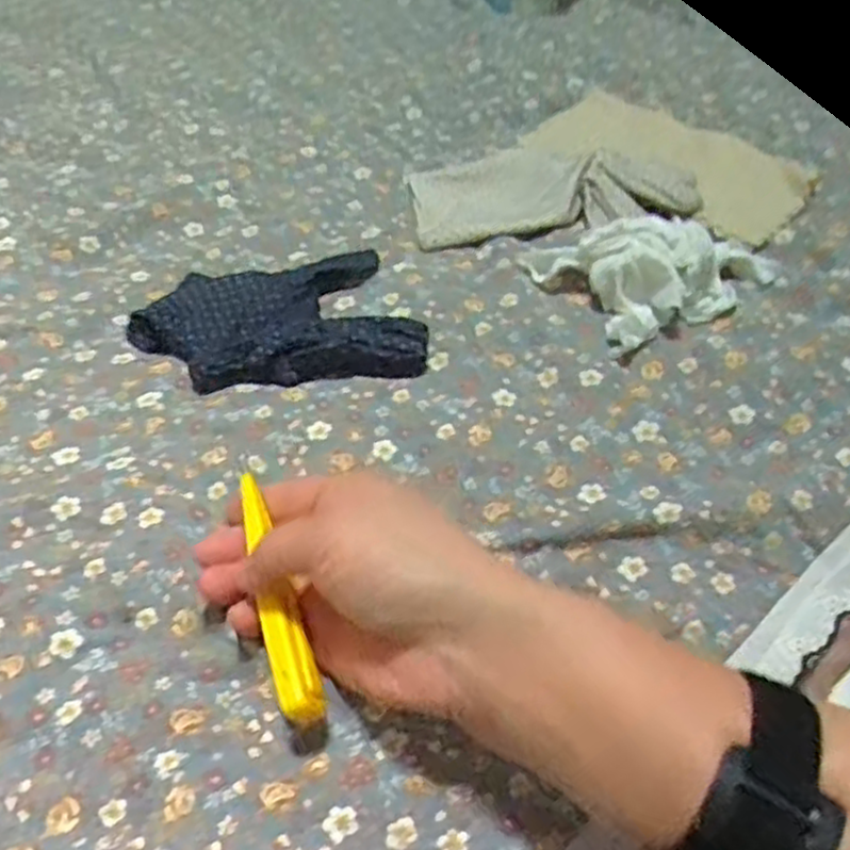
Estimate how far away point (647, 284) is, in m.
0.44
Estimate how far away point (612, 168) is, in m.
0.53
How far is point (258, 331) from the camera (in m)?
0.45
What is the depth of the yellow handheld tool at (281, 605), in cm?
32.5
